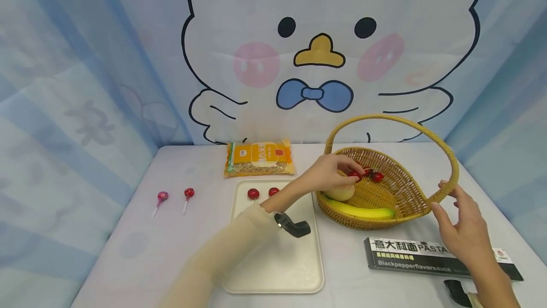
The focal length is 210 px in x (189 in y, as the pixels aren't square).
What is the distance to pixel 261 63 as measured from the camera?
482 mm

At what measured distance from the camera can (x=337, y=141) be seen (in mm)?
754

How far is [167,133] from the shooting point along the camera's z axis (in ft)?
2.418

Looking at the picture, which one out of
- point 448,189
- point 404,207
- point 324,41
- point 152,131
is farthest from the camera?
point 152,131

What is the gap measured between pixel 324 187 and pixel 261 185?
9.08 inches

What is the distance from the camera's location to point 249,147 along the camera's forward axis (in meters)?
0.675

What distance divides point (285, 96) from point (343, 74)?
0.162 meters

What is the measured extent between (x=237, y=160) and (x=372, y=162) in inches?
16.06

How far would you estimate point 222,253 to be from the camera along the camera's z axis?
342 millimetres

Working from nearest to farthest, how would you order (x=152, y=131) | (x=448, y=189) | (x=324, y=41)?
(x=448, y=189) → (x=324, y=41) → (x=152, y=131)

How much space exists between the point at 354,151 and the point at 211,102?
1.505 feet

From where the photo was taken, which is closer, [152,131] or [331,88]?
[331,88]

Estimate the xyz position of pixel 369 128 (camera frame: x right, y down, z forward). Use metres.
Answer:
(0.331, -0.100, 0.701)

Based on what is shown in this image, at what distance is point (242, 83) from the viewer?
0.536 m

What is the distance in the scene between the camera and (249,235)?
1.177 ft

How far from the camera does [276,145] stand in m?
0.687

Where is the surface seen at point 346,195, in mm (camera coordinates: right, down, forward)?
(192, 112, 531)

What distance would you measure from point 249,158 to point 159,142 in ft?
1.160

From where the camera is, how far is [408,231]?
1.667 ft

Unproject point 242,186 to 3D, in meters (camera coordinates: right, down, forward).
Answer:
(-0.086, 0.099, 0.607)

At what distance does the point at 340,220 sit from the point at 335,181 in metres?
0.142

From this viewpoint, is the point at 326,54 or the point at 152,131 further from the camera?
the point at 152,131

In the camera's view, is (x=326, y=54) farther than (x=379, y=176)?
No
